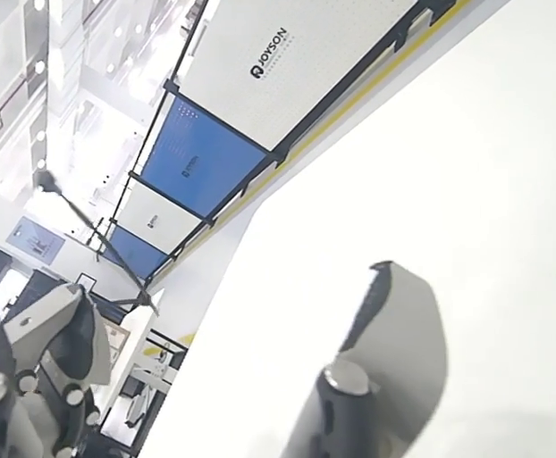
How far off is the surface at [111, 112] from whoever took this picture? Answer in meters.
The surface at [111, 112] sits about 7.639 meters away.
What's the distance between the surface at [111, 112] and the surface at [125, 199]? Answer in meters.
4.324 meters or so.
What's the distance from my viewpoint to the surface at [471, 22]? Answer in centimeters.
196.3 centimeters or so.
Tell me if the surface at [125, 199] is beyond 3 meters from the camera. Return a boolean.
True
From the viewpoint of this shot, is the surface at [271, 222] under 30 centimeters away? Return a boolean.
False
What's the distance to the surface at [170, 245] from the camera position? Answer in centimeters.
Somewhere near 461.5 centimeters.
